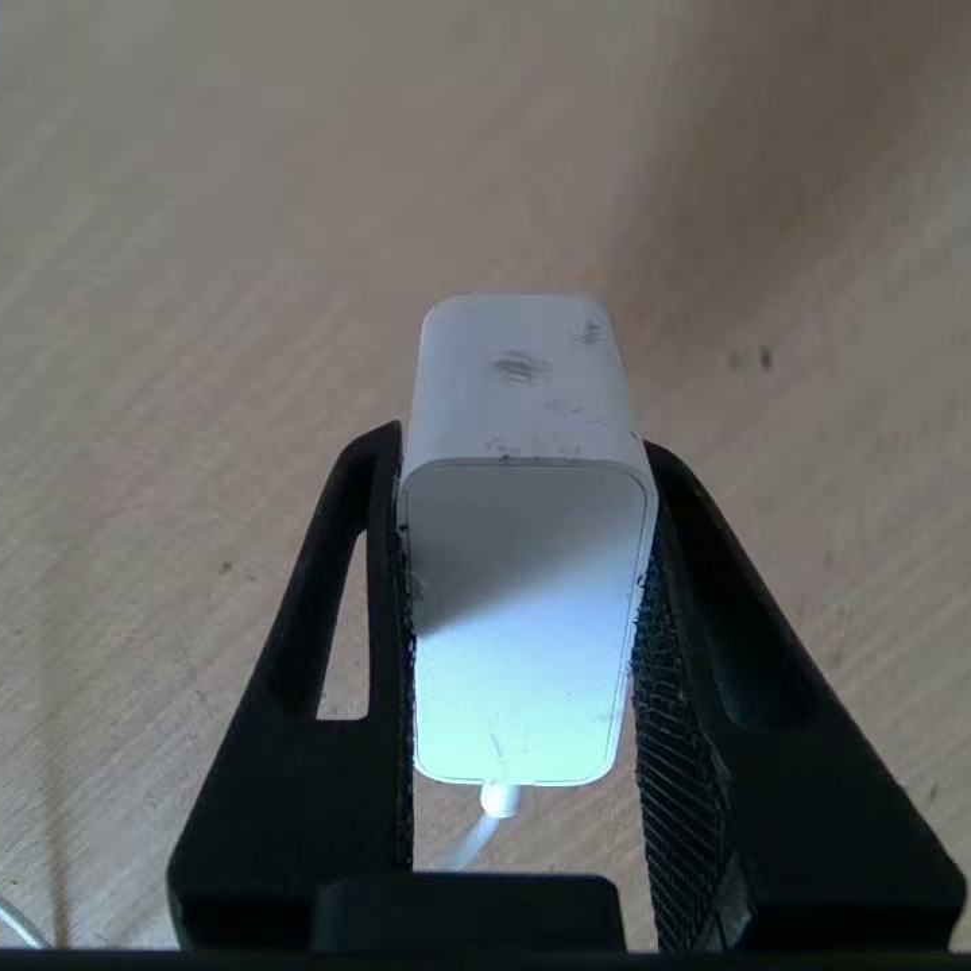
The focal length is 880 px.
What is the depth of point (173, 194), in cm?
19.9
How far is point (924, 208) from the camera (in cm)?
18.3
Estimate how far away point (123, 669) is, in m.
0.224
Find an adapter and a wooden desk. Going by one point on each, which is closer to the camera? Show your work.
Adapter: at (523, 540), depth ≈ 10.2 cm
Wooden desk: at (919, 403), depth ≈ 18.6 cm
Depths: 10.2 < 18.6
Answer: adapter
